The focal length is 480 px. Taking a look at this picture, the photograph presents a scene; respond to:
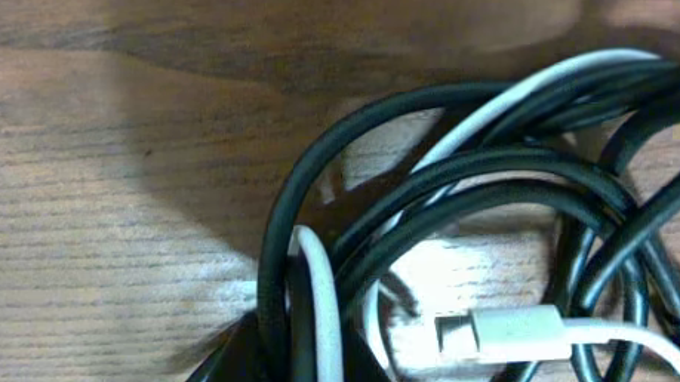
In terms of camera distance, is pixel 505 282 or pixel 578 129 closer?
pixel 578 129

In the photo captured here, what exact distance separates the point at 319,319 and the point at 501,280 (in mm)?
56

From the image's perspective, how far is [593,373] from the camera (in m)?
0.117

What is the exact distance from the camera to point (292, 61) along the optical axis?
0.092 meters

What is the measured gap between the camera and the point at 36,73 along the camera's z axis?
0.294 ft

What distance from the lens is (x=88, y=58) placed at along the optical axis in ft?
0.293

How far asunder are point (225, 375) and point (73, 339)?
7.2 cm

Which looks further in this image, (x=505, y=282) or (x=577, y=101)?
(x=505, y=282)

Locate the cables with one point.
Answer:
[471,199]

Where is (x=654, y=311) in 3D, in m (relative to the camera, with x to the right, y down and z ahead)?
(0.072, 0.028, 0.118)

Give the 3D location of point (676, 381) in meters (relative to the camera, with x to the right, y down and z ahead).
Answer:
(0.083, 0.047, 0.129)

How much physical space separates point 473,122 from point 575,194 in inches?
1.02

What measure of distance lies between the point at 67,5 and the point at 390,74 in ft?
0.207

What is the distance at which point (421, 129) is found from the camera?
97mm

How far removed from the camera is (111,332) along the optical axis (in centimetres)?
11.6

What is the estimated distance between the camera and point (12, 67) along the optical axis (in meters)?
0.089

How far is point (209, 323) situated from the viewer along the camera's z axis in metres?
0.116
